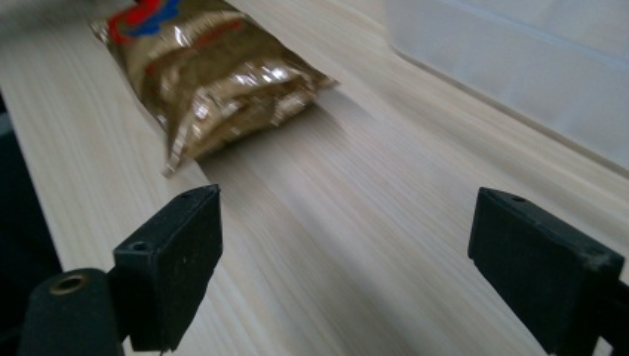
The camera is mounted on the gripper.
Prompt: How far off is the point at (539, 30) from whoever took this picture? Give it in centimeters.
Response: Estimated at 11.4 cm.

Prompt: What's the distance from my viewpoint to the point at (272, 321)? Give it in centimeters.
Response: The point at (272, 321) sits about 13.5 cm away.

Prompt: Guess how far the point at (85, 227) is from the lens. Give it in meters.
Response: It's 0.176 m away.

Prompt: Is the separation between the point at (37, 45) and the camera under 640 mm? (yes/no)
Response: yes

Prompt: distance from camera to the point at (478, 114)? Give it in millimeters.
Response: 162 mm.

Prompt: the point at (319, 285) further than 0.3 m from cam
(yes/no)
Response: no

